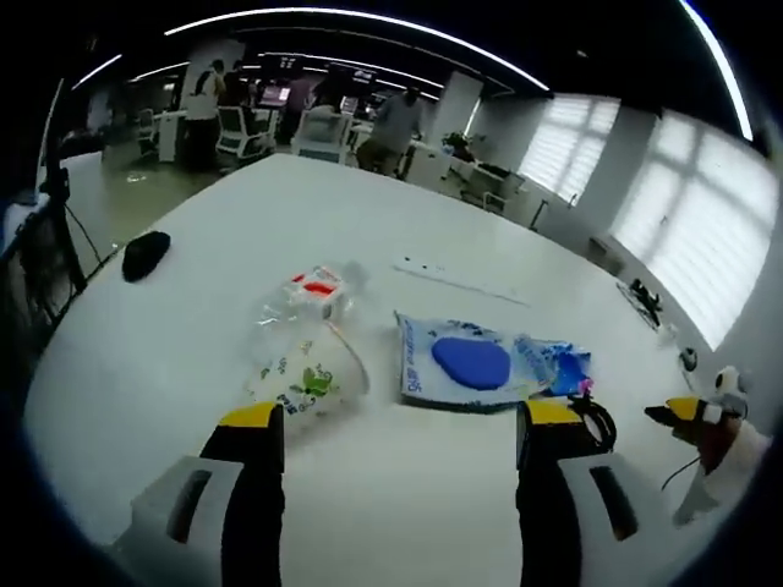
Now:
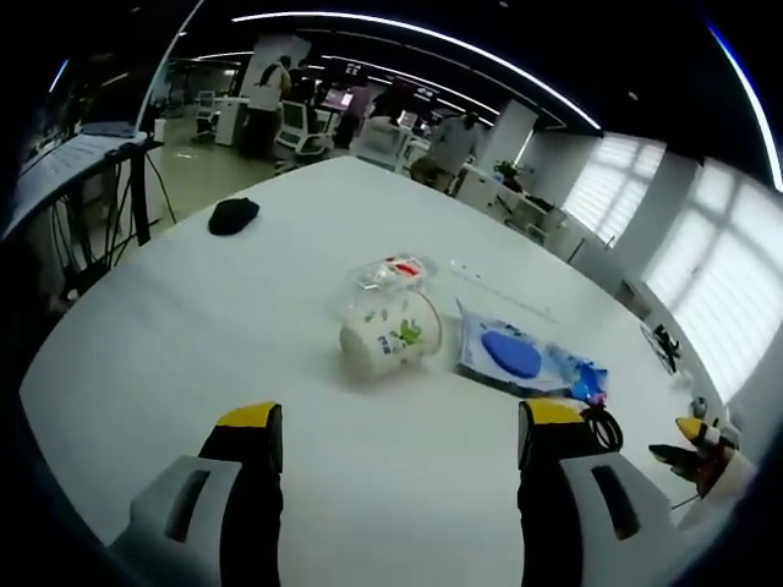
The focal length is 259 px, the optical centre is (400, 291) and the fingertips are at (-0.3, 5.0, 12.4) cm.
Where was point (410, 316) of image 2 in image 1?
[315, 360]
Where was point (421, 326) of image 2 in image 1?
[331, 371]
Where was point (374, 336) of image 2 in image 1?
[273, 396]
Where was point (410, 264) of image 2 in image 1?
[324, 281]
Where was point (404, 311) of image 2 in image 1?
[307, 355]
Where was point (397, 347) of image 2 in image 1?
[304, 404]
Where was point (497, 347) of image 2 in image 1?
[451, 358]
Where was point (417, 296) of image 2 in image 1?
[325, 330]
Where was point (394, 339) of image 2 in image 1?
[298, 395]
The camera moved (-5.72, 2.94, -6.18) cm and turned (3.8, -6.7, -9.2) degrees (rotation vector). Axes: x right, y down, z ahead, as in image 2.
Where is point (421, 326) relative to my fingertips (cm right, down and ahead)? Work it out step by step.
Same point in image 1: (331, 371)
Lens distortion: small
Without the rotation = (331, 371) rotated by (-3.8, 6.7, 9.2) degrees = (348, 378)
Disparity in x = 348 − 421 = -73 px
Pixels from centre = 348 − 400 = -52 px
Depth = (focal length × move right − pixels from centre × move ahead) ÷ disparity = (259 × (-5.72) − (-52) × (-6.18)) ÷ (-73) = (-1481.48 − 321.36) ÷ (-73) = -1802.84 ÷ (-73) = 24.7 cm
Right of the camera = (x − centre x) × depth ÷ focal length = (421 − 400) × 24.7 ÷ 259 = 2.0 cm
Down from the camera = (y − centre y) × depth ÷ focal length = (326 − 291) × 24.7 ÷ 259 = 3.3 cm
Offset = (right, down, depth) − fingertips = (2.0, 3.3, 24.7) − (-0.3, 5.0, 12.4) = (2.3, -1.7, 12.3) cm
Between the fingers? no
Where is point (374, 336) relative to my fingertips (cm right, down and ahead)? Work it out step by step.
Same point in image 1: (273, 396)
Lens distortion: too large to triangulate
Depth ≈ 21.6 cm
Right of the camera = (x − centre x) × depth ÷ focal length = (374 − 400) × 21.6 ÷ 259 = -2.2 cm
Down from the camera = (y − centre y) × depth ÷ focal length = (336 − 291) × 21.6 ÷ 259 = 3.8 cm
Offset = (right, down, depth) − fingertips = (-2.2, 3.8, 21.6) − (-0.3, 5.0, 12.4) = (-1.9, -1.2, 9.2) cm
Between the fingers? no
